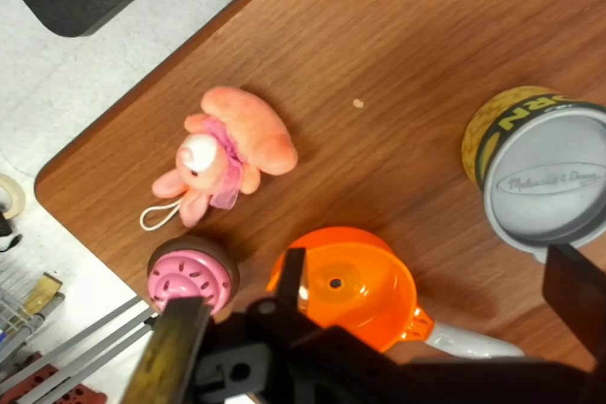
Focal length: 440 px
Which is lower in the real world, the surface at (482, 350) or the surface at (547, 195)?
The surface at (482, 350).
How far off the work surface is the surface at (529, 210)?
About 5.5 cm.
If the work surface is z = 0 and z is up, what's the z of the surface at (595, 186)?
About 5.5 cm.
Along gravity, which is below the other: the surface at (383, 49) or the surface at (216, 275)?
The surface at (383, 49).
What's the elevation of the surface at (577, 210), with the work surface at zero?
About 5.5 cm.
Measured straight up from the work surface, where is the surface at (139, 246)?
About 0.0 cm.
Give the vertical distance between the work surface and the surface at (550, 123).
About 5.6 cm.
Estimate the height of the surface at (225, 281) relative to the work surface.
About 3.5 cm.
